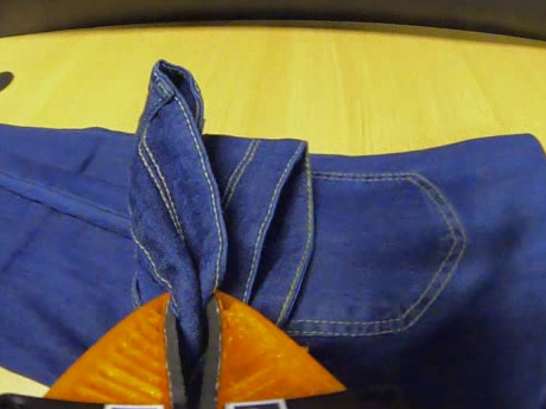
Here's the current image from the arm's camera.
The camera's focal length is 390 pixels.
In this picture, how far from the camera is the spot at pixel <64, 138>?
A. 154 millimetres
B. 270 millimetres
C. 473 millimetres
B.
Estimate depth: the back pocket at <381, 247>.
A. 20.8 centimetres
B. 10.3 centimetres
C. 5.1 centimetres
A.
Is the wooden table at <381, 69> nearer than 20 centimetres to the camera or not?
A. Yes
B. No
B.
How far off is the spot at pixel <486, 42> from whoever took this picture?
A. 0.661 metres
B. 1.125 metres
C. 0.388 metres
C.
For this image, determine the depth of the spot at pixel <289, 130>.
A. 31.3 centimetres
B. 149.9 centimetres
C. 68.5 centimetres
A.
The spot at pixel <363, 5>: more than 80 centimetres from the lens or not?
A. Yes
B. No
B.
